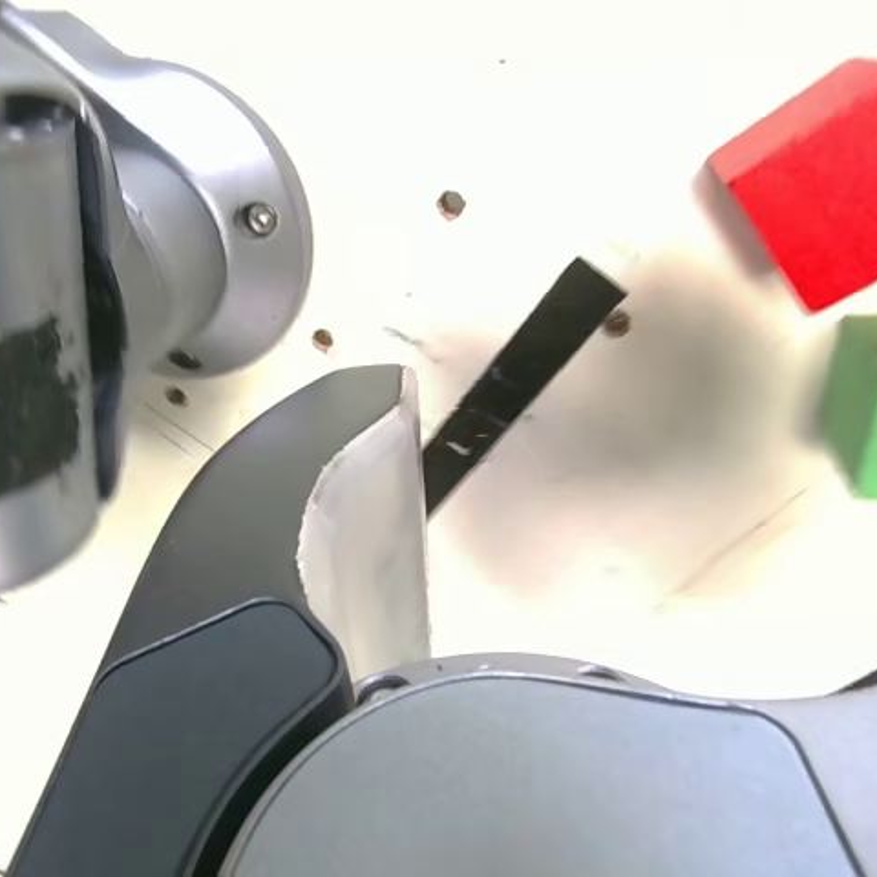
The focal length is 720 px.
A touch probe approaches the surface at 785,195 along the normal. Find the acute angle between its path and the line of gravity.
3 deg.

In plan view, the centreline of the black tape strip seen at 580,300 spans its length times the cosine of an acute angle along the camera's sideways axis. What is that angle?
56 deg.

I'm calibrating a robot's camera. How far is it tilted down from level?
57 deg.

